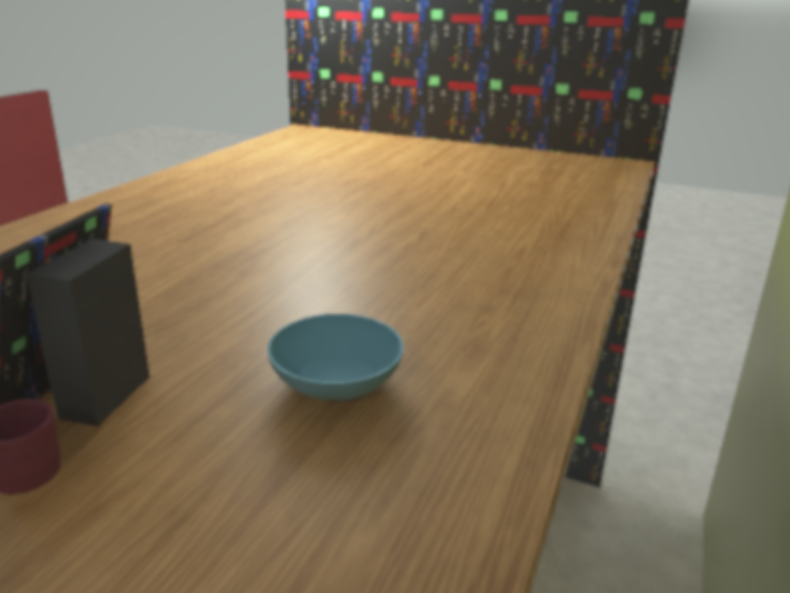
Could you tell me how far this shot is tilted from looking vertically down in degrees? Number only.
64
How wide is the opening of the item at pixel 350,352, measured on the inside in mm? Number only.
132
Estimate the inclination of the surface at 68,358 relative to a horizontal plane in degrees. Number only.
90
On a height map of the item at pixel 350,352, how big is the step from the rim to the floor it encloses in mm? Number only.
38
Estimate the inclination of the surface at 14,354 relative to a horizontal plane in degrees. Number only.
74
